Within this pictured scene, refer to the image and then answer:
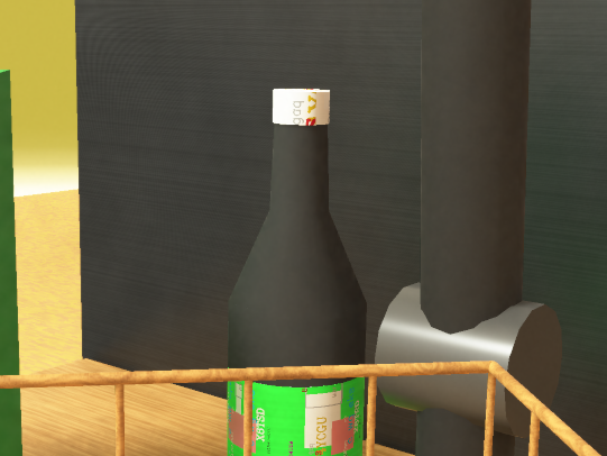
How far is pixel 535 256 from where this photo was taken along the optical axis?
2.582 feet

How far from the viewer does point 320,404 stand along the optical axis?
567mm

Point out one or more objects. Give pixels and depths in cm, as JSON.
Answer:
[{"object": "bottle", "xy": [297, 325], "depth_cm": 55.7}]

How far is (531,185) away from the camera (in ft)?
2.567

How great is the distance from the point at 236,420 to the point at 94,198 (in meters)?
0.541

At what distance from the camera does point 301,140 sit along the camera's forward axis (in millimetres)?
564

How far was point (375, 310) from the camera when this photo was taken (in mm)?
883

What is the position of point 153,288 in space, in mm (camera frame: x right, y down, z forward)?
(-145, 58, 1044)

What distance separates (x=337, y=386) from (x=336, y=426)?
22mm

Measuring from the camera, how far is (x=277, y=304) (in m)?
0.560

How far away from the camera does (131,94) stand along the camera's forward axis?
1028mm

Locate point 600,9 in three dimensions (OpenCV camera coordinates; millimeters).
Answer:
(201, -147, 734)

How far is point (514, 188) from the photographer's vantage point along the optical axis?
19.01 inches
